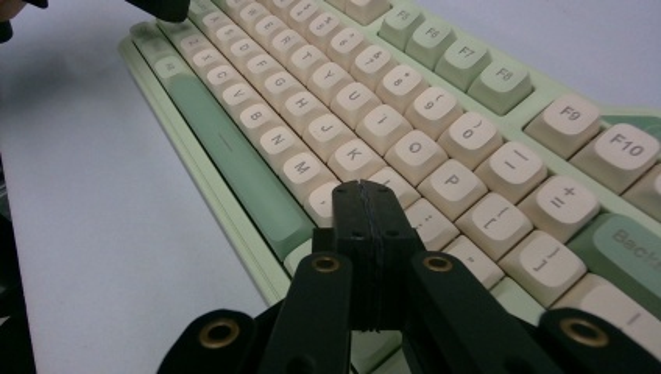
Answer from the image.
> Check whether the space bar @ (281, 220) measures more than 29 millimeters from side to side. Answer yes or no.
No
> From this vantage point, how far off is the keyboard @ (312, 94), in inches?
~6.4 inches
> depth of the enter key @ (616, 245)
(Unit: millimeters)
~97 millimeters
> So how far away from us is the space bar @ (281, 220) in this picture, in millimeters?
~126 millimeters
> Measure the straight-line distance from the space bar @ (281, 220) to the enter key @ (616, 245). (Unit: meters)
~0.105 meters
